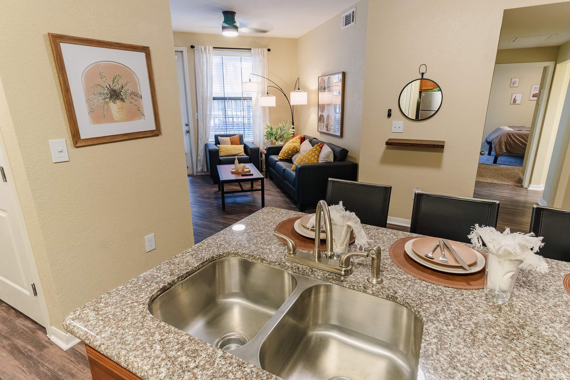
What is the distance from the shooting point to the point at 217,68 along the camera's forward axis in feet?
19.8

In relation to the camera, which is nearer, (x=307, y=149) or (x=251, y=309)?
(x=251, y=309)

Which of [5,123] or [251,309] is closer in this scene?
[251,309]

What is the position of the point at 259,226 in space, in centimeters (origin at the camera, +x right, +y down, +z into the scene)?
(-13, 19, 154)

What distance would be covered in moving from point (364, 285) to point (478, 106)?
274cm

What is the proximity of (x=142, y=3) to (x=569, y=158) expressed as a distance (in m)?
4.45

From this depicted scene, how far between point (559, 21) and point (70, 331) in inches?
188

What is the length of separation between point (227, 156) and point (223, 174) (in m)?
1.24

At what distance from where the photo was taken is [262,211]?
1755 mm

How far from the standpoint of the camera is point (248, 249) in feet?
4.25

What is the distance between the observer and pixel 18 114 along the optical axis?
1.49m

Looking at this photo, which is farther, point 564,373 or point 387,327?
point 387,327

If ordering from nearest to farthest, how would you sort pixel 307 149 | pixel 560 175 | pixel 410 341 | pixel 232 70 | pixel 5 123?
pixel 410 341 < pixel 5 123 < pixel 560 175 < pixel 307 149 < pixel 232 70

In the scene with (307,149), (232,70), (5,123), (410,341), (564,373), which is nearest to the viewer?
(564,373)

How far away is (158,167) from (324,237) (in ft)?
4.91

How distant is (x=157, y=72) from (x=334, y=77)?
120 inches

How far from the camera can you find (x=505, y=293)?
939 millimetres

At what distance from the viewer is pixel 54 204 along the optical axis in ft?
5.50

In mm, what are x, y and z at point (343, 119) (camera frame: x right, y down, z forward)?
(850, -1031, 4477)

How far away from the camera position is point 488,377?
0.69 metres

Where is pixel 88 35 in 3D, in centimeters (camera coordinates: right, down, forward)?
(-111, -88, 174)

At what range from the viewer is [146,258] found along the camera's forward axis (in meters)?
2.29

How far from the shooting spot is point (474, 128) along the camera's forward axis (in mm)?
3021
